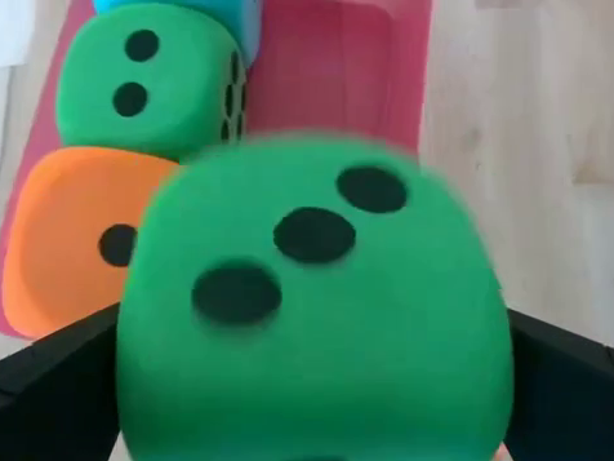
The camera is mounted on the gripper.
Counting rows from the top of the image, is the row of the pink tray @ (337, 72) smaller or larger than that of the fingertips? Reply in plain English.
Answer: The row number is smaller for the pink tray @ (337, 72).
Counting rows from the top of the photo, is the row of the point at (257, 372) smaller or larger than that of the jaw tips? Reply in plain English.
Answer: The row number is larger for the point at (257, 372).
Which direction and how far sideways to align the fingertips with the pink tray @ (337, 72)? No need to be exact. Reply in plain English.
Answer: Estimate: 0.04m right.
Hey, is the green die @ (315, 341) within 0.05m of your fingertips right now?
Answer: yep
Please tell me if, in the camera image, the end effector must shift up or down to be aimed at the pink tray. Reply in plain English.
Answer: Shift up, then it points at the pink tray.
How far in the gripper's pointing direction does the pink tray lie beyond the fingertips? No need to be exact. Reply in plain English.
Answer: About 0.19m, forward only.
